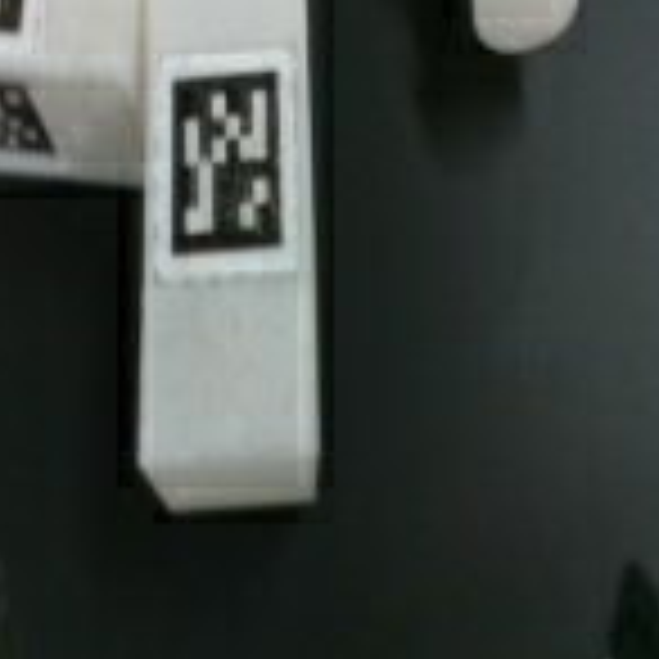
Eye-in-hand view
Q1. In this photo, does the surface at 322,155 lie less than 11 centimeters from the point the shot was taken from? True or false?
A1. false

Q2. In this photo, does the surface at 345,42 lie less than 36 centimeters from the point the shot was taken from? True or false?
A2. true

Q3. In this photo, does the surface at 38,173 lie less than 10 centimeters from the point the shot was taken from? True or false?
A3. false

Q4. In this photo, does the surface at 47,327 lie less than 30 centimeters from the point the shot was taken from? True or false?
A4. true

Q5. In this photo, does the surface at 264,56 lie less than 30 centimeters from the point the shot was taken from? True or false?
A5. true

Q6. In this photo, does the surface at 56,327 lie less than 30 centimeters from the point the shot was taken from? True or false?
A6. true

